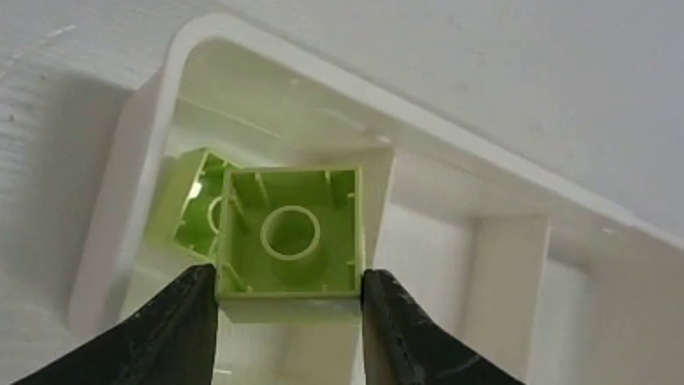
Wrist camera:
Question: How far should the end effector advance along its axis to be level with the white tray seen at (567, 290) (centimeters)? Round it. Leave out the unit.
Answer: 10

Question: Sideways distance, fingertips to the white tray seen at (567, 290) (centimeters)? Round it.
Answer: 13 right

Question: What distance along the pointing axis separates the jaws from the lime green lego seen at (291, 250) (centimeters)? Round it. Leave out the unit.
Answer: 1

